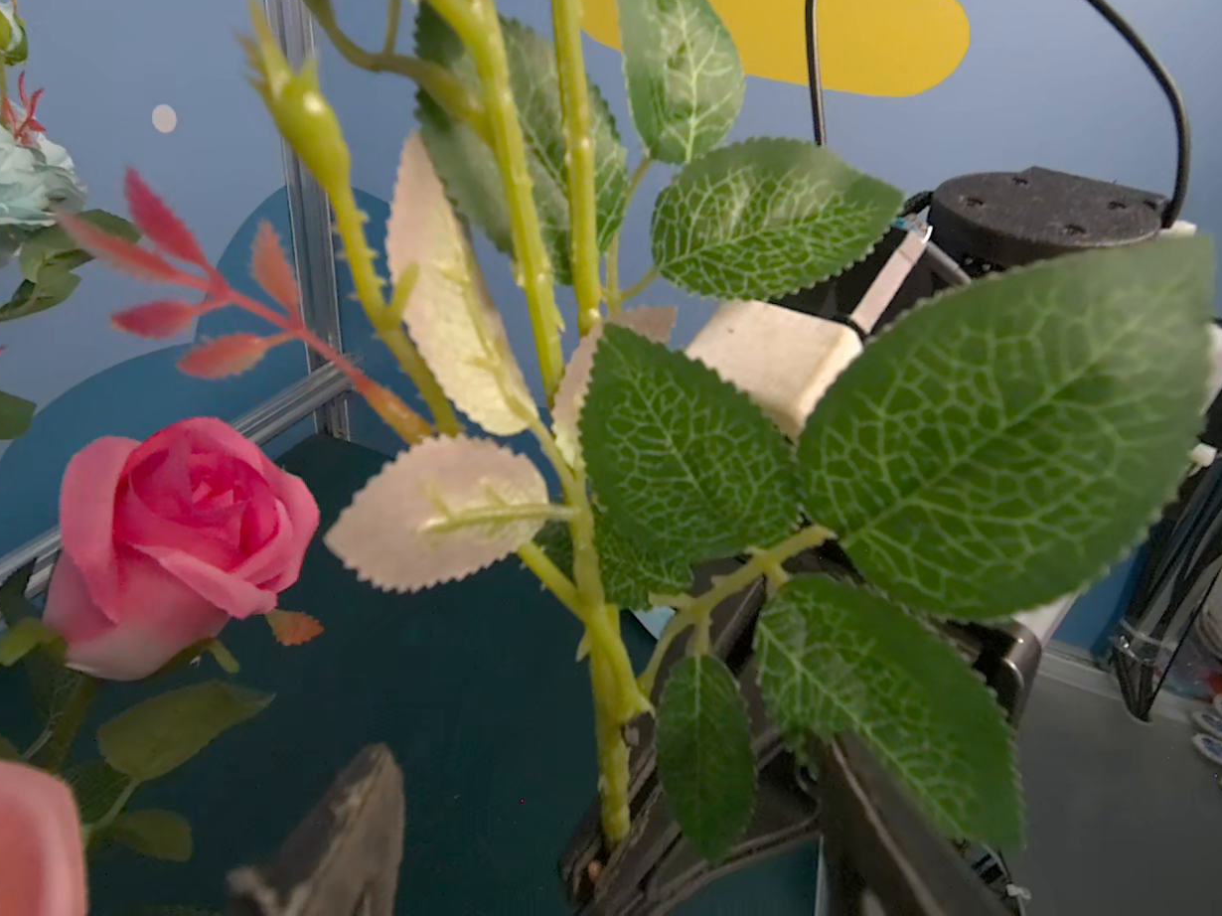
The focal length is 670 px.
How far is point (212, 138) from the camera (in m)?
0.657
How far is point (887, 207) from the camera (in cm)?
11.3
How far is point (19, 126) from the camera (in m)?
0.269
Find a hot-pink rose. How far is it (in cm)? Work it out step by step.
Location: (187, 525)
Opposite edges: (114, 437), (217, 632)
Size in the image = sqrt((217 - 114)^2 + (632 - 437)^2) = 221 px
Actual size: about 4.8 cm
Depth = focal length * actual size / size in the image = 670 * 4.8 / 221 = 14.6 cm
